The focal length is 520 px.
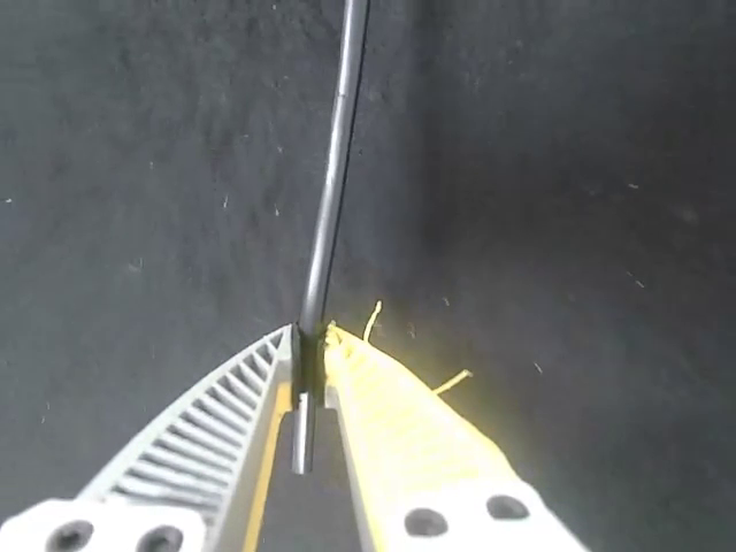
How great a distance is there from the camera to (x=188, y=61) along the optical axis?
167 mm

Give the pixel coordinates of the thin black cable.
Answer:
(334, 171)

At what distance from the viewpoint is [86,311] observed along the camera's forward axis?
0.21 metres

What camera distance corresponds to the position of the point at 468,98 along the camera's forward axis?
0.14 m

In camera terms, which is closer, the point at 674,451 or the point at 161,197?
the point at 674,451

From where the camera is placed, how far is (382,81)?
0.483 feet

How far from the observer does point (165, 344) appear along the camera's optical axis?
7.90 inches

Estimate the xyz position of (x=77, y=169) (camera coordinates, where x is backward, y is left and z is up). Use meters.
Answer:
(-0.194, 0.102, 0.037)

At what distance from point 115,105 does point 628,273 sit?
17.1 centimetres

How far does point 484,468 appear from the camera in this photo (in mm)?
84

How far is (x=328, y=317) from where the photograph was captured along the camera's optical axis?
0.567ft

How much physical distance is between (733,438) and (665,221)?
0.211ft

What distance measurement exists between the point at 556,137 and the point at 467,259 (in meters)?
0.04

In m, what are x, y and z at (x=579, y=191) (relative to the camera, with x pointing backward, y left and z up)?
(-0.139, -0.059, 0.020)

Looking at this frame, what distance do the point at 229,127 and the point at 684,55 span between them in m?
0.13

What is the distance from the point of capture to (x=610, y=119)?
5.22 inches

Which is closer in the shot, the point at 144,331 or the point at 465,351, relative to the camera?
the point at 465,351

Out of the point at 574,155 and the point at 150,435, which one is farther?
the point at 574,155
